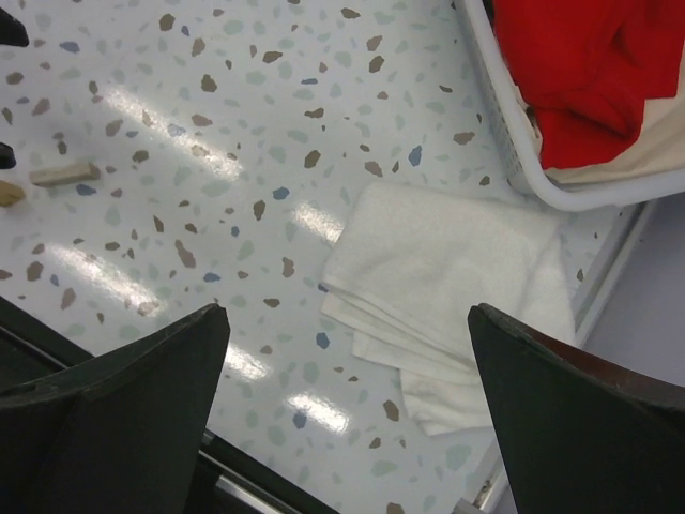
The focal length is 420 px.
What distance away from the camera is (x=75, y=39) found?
413 mm

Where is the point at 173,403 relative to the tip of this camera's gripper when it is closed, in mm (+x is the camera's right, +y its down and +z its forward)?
(-44, 18, -43)

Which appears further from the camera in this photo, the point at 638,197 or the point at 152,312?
the point at 152,312

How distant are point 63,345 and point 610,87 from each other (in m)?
0.507

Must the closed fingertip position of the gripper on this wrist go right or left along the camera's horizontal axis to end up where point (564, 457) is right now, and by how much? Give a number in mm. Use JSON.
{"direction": "right", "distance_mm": 45}

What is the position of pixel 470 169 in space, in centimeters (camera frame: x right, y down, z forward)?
(12.0, -9.4, 42.1)

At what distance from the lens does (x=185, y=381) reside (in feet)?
0.374

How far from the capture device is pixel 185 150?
408 millimetres

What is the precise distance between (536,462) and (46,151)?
47.9cm

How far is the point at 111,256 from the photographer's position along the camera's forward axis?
0.395 meters

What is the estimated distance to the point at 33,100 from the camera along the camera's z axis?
40.5 cm

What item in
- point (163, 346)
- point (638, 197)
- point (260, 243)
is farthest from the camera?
point (260, 243)

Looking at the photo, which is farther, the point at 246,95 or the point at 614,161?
the point at 246,95

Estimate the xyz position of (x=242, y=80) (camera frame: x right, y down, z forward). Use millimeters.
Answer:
(-108, -182, 417)

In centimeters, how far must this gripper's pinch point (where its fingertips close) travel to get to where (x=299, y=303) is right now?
25.6

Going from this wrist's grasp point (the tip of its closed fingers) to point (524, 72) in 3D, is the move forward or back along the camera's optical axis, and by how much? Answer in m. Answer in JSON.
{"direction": "forward", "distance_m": 0.154}

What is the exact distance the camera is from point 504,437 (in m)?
0.118

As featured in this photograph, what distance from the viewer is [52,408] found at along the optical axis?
64 mm

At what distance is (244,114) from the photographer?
41.4cm

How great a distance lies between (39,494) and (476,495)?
418mm

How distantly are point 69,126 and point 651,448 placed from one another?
0.495m

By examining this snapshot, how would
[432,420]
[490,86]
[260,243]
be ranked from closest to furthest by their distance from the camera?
[490,86]
[432,420]
[260,243]

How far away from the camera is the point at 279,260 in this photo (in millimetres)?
403

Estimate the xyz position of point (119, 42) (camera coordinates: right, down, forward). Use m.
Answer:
(-0.231, -0.220, 0.415)

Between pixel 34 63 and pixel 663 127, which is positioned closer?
pixel 663 127

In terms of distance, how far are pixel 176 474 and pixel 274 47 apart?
0.417 meters
